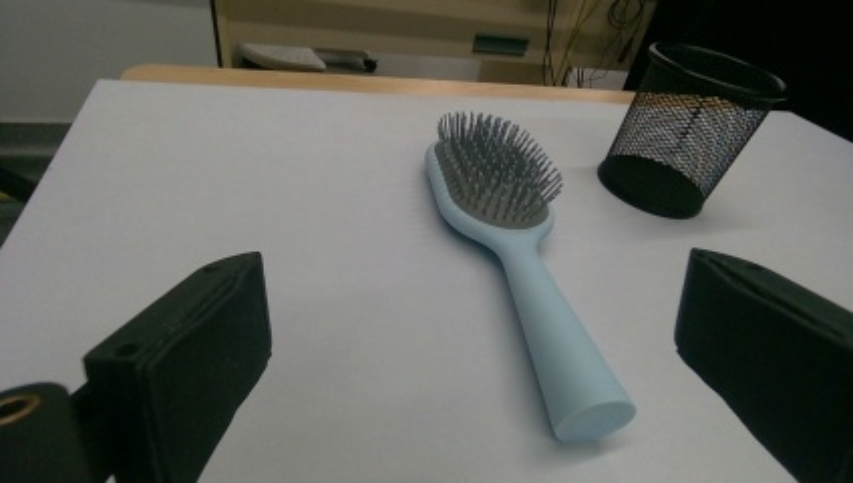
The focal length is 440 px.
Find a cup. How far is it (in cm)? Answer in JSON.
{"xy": [707, 97], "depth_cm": 26.6}
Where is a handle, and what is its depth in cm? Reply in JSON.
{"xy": [588, 401], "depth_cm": 15.7}
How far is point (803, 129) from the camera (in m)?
0.546
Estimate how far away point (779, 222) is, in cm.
34.5
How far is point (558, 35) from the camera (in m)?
1.531
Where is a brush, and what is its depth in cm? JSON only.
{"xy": [495, 182], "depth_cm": 25.8}
